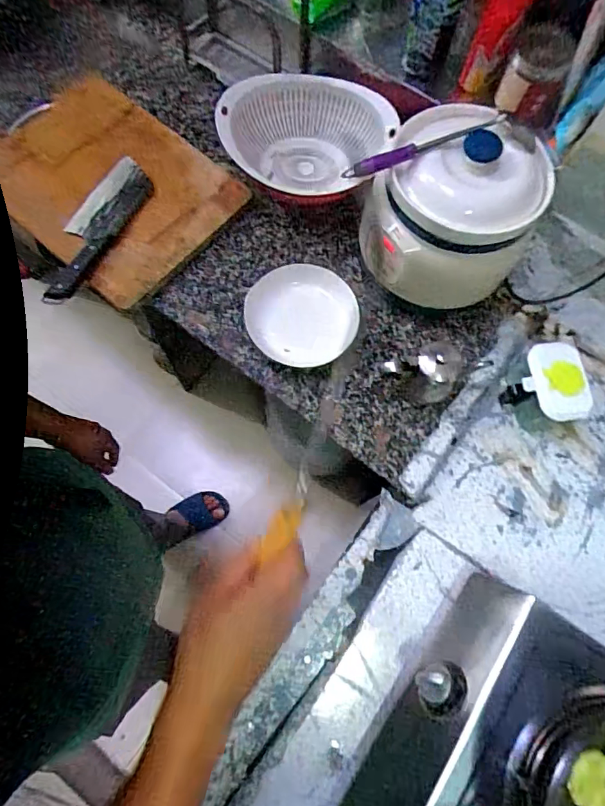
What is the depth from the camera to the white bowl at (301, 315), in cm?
75.7
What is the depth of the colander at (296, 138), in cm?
81.6
